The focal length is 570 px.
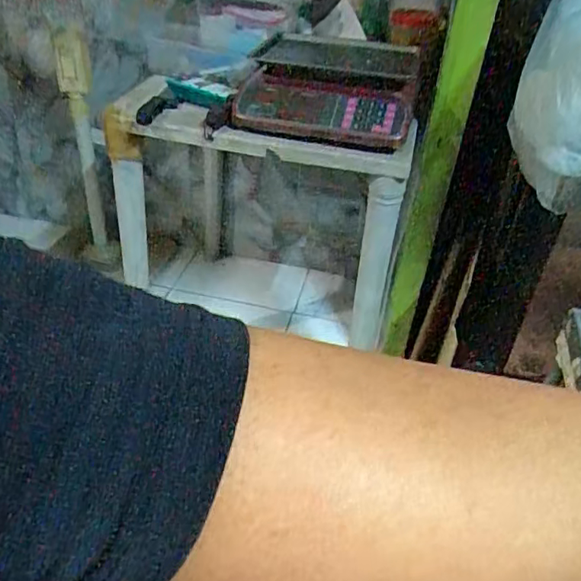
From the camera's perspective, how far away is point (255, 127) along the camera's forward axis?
3.430 feet

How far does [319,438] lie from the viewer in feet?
0.417

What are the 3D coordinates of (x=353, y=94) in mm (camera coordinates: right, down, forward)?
(115, -357, 1033)

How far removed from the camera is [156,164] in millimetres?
1814

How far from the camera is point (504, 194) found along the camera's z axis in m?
1.156

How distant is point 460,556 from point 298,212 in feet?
5.724

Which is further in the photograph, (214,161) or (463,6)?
(214,161)

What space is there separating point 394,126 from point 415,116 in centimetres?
9.1

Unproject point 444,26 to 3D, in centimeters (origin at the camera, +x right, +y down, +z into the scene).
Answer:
(28.3, -48.4, 103.8)

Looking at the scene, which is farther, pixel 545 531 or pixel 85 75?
pixel 85 75

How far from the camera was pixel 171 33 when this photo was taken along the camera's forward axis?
146.2 centimetres

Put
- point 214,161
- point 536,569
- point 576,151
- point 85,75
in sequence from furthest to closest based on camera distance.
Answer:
point 214,161 → point 85,75 → point 576,151 → point 536,569

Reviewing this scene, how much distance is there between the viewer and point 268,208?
73.29 inches

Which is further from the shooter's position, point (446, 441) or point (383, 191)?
point (383, 191)

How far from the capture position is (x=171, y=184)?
1.873 m

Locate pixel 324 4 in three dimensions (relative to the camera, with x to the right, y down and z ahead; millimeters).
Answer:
(85, -720, 1427)

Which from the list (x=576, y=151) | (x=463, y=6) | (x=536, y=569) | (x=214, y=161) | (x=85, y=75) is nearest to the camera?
(x=536, y=569)

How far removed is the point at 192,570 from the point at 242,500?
0.061 feet

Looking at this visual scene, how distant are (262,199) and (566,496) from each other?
173.7 cm

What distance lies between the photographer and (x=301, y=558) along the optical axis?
0.119 m

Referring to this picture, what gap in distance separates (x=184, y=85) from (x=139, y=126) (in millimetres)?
155

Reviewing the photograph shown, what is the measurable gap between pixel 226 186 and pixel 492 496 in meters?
1.717

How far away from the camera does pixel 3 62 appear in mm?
1589
